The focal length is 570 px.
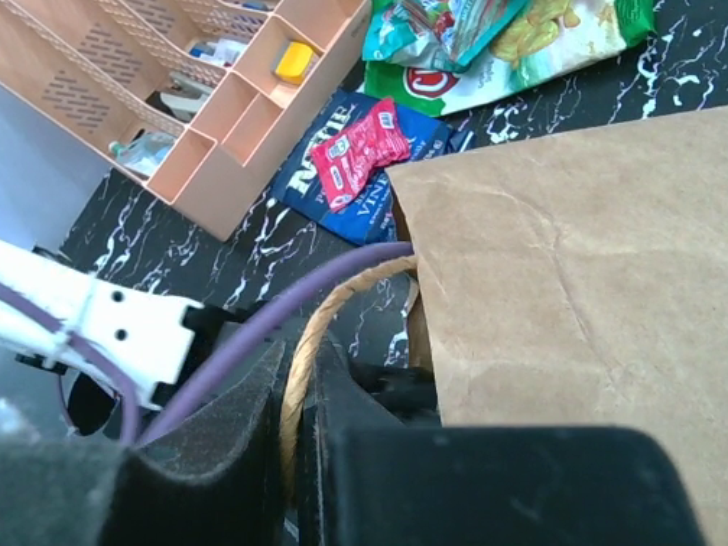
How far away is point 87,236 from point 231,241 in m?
0.287

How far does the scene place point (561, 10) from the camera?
52.4 cm

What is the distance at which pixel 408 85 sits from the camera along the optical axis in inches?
23.88

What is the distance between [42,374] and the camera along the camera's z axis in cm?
71.1

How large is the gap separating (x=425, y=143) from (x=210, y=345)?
30.5 cm

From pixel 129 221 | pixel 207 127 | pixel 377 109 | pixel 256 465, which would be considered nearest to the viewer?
pixel 256 465

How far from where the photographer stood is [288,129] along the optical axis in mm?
642

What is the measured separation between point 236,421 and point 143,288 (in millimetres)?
647

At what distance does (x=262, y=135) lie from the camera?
648 millimetres

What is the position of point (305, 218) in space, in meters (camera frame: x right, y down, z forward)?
(-0.063, -0.058, 0.606)

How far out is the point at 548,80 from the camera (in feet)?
1.738

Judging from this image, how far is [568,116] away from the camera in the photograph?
1.674 feet

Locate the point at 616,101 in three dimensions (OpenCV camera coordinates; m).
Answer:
(0.213, -0.145, 0.495)

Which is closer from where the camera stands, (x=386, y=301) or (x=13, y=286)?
(x=13, y=286)

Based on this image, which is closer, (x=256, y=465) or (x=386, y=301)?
(x=256, y=465)

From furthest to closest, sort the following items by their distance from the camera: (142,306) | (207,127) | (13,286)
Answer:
1. (207,127)
2. (142,306)
3. (13,286)

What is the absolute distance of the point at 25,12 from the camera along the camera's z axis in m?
0.617

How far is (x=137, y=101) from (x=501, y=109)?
0.439 metres

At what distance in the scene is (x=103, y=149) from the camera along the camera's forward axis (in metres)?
0.802

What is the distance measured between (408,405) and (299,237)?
0.329 meters

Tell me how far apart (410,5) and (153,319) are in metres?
0.413

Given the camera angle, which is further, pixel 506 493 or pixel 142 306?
pixel 142 306

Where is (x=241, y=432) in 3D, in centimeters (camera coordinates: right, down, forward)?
(-1.8, 2.3, 8.0)
